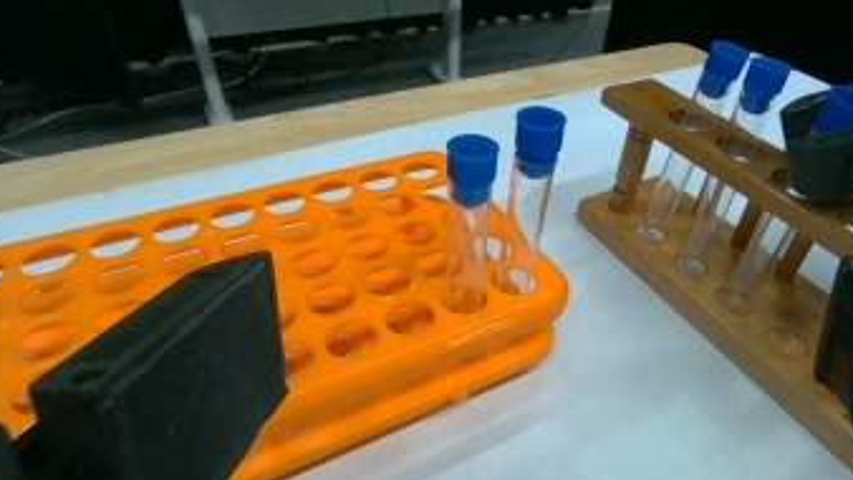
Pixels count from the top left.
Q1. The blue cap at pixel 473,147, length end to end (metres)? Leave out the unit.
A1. 0.02

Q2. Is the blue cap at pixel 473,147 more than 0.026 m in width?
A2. No

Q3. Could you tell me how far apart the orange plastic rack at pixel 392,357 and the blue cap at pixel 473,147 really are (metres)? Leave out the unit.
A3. 0.08

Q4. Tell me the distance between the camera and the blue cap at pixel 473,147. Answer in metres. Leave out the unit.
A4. 0.17

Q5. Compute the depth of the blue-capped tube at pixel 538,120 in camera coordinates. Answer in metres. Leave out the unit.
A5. 0.18

